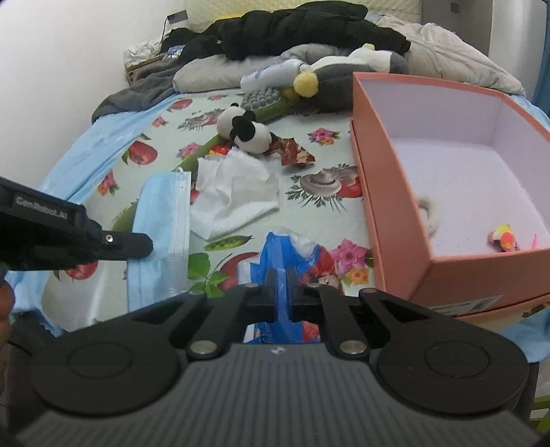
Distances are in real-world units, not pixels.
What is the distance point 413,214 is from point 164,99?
32.18 inches

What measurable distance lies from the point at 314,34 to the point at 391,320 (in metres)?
0.745

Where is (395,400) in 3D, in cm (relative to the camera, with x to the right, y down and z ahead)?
(2.4, 3.8, 3.7)

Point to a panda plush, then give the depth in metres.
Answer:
[246, 132], 0.363 metres

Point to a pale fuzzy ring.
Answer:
(428, 209)

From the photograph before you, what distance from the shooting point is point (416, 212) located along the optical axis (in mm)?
135

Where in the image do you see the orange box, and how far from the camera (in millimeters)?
(412, 220), 141 millimeters

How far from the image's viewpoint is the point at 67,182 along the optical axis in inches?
18.29

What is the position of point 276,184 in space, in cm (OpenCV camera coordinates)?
(-0.4, -4.0, 35.7)

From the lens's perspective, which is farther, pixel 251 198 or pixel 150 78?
pixel 150 78

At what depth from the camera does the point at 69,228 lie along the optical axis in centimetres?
10.5

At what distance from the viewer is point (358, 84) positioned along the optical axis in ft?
1.025

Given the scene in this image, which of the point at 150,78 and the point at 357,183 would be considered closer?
the point at 357,183

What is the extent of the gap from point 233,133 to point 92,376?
38.6 cm

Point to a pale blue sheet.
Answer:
[102,141]

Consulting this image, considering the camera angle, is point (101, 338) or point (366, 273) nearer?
point (101, 338)

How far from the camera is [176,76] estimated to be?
71.4 centimetres

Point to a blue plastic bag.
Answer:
[285,254]

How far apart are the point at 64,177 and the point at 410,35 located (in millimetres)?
1342

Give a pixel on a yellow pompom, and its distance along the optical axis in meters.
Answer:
(305, 84), 0.422 meters

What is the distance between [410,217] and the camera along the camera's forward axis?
14.4 cm

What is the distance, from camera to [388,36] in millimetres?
513

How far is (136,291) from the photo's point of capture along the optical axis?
0.161 meters
